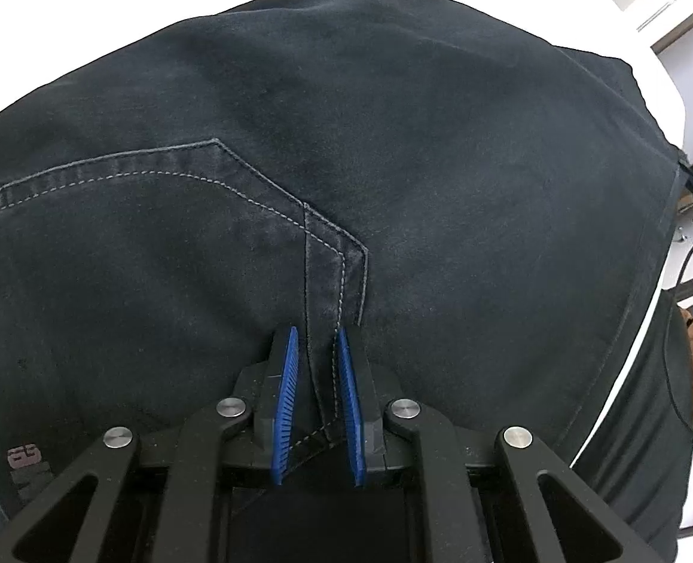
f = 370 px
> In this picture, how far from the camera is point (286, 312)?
0.119 m
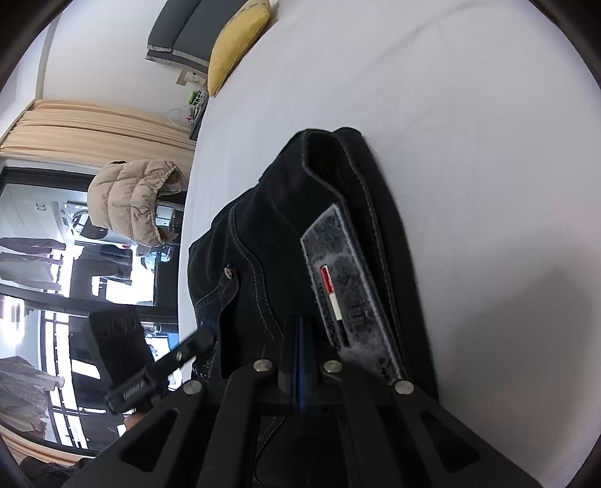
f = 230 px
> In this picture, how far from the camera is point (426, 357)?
0.090 m
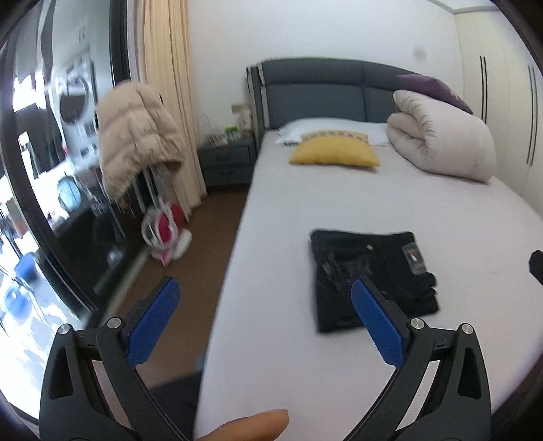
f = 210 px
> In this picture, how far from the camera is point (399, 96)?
1.046 m
